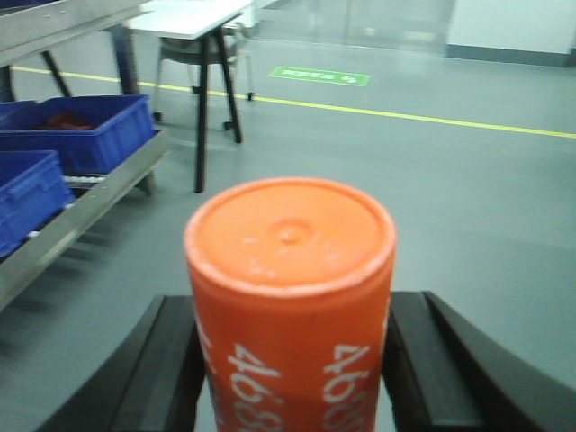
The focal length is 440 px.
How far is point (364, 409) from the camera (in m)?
0.096
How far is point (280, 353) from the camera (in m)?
0.082
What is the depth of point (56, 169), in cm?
135.6
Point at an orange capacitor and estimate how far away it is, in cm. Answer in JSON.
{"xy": [290, 298], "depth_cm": 7.7}
